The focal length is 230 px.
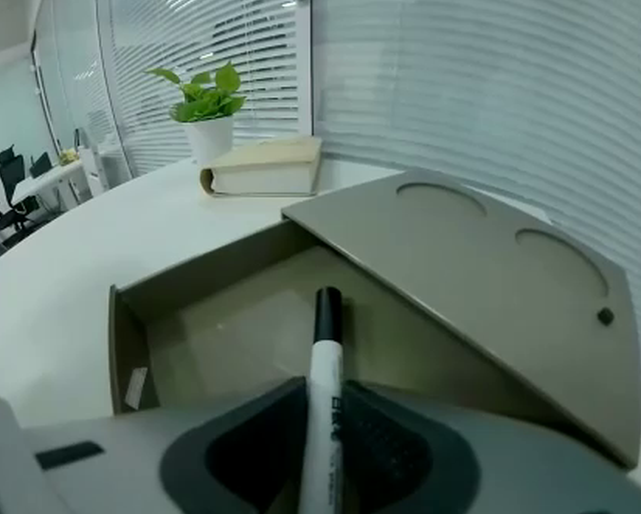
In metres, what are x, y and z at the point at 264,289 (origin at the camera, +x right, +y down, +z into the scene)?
(-0.040, 0.023, 0.166)

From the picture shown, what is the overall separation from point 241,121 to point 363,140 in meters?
0.32

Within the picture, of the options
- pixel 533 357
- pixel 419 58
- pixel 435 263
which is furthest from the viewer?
pixel 419 58

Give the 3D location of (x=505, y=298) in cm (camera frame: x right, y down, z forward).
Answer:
(9.5, 2.1, 9.9)

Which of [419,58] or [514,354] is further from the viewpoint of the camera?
[419,58]

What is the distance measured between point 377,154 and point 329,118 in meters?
0.12

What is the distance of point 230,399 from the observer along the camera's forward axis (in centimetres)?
8.3

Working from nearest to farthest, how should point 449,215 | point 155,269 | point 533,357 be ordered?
point 533,357
point 449,215
point 155,269

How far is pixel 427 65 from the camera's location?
303 millimetres

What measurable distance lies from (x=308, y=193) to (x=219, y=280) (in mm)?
189

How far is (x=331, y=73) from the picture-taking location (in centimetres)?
38.5

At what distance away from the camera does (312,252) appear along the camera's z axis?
197 millimetres

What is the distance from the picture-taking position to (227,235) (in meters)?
0.24

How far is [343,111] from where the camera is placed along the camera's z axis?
41.7 cm

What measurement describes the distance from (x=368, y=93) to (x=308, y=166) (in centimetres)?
22.9

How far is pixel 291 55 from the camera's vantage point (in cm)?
39.1

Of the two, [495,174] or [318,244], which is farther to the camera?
[495,174]

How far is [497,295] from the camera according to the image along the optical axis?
0.10 meters

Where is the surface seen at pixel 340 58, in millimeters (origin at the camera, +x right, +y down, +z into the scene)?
(33, -368, 361)

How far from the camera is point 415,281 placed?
0.11 m

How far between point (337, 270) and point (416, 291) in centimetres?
8.1

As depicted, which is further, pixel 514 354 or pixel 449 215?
pixel 449 215

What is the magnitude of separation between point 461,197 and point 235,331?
0.723 ft
